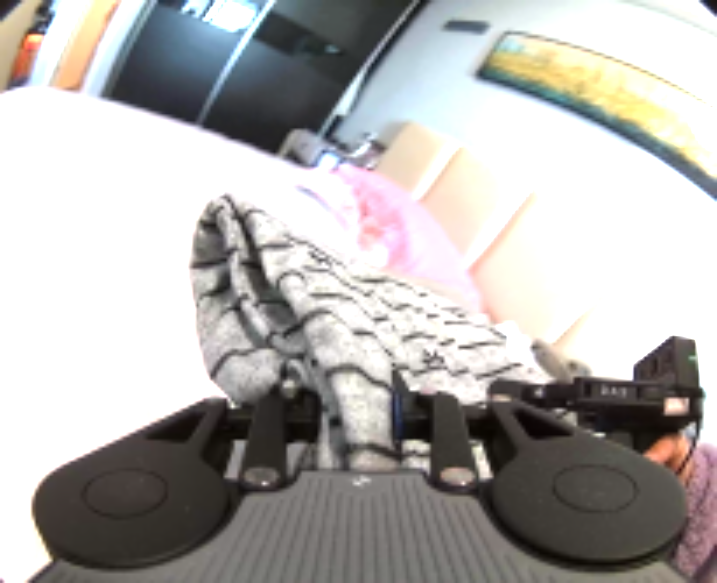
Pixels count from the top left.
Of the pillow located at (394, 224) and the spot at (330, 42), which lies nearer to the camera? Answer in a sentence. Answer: Of the spot at (330, 42) and the pillow located at (394, 224), the one nearer the lens is the pillow located at (394, 224).
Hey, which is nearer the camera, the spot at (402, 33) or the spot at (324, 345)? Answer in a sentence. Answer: When the spot at (402, 33) and the spot at (324, 345) are compared by distance to the camera, the closer is the spot at (324, 345).
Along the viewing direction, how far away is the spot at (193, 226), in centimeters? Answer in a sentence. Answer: From the viewpoint of this photo, the spot at (193, 226) is 57.3 cm away.
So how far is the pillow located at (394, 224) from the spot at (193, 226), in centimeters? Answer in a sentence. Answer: The direct distance between the pillow located at (394, 224) and the spot at (193, 226) works out to 62.8 cm.
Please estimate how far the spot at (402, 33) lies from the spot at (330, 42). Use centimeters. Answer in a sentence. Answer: distance from the spot at (402, 33) to the spot at (330, 42) is roughly 60.3 cm
